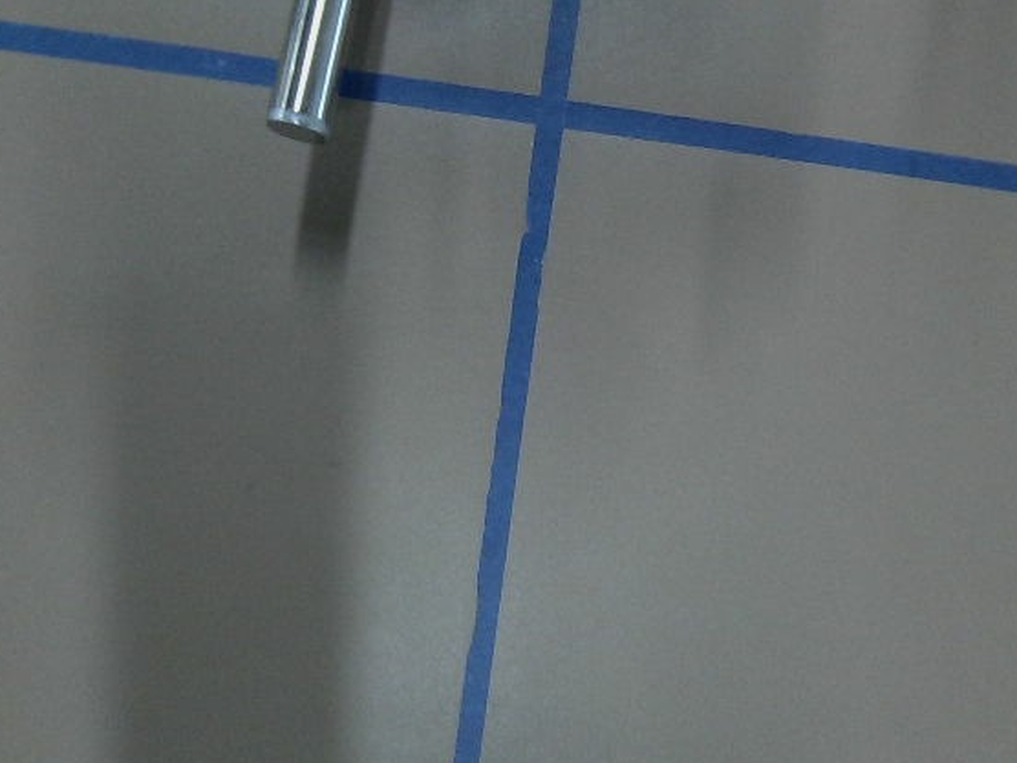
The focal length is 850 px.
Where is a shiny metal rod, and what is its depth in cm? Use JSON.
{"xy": [306, 83], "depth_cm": 24.9}
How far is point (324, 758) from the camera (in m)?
0.326
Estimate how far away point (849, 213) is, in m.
0.317
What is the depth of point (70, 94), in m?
0.299
